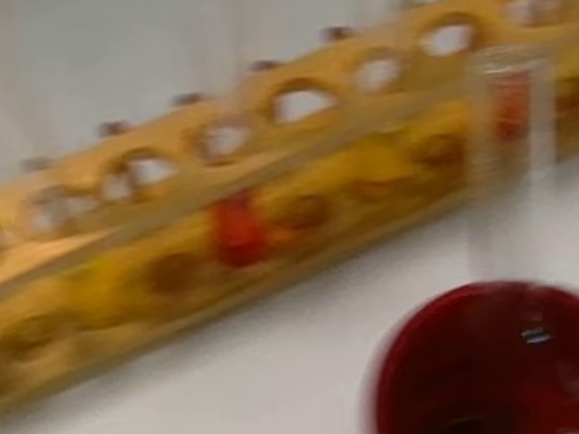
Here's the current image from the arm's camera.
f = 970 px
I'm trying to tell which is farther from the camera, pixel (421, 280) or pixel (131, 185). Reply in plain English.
Looks like pixel (421, 280).

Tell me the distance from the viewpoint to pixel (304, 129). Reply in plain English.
It's 32.0 centimetres away.

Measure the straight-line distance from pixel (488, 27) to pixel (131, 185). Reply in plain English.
About 13.2 centimetres apart.

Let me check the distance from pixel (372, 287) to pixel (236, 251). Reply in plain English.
It comes to 5.6 centimetres.

